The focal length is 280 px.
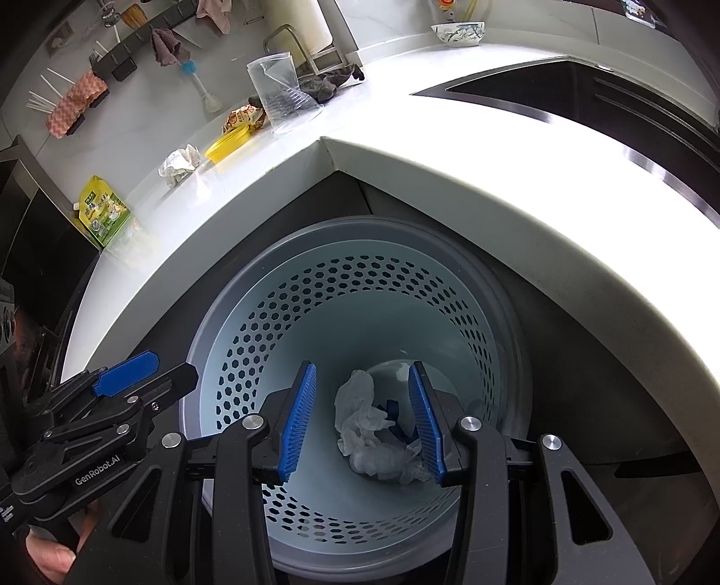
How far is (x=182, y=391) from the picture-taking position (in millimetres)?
126

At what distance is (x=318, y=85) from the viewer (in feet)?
0.88

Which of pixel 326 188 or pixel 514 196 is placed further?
pixel 326 188

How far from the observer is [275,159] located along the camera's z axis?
0.20 m

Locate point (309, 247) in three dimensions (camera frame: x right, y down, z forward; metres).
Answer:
(-0.047, -0.053, 0.241)

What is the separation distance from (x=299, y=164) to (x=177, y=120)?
61.5 centimetres

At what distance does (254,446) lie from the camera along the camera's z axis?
0.07 m

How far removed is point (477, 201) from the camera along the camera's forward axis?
108 mm

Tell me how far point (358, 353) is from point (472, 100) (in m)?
0.32

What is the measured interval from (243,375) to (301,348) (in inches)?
3.20

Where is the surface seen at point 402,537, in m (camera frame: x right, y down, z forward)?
(0.023, 0.129, 0.115)

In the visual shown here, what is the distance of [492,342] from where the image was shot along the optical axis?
153mm

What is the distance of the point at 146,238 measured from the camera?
25.8cm

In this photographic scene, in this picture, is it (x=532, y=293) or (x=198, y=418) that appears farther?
(x=198, y=418)

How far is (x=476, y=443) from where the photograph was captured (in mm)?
67

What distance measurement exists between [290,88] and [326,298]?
23.5cm
